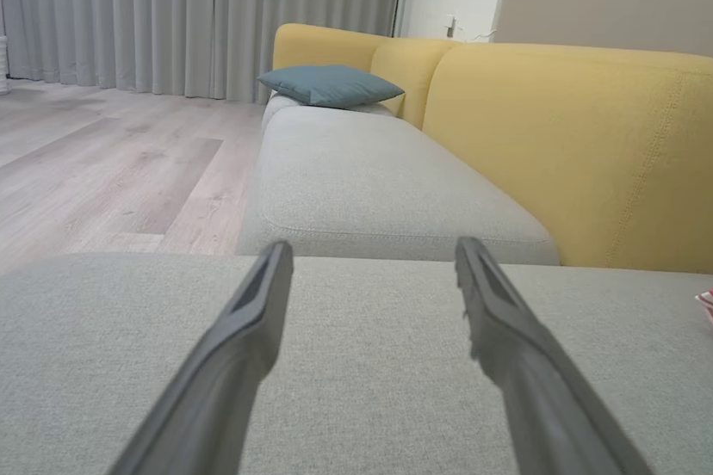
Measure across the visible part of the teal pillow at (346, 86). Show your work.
Real size ~ 57.0 cm
Endpoints: (267, 86), (397, 86)
Size in pixels = 397 - 267 = 130 px
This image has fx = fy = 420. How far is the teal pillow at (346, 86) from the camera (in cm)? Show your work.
Distance from the camera = focal length * real size / size in pixels = 420 * 57.0 / 130 = 184.2 cm
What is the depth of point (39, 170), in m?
1.576
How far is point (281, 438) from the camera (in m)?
0.258
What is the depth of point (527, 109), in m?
0.980
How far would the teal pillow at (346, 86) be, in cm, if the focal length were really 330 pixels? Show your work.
Distance from the camera = focal length * real size / size in pixels = 330 * 57.0 / 130 = 144.7 cm
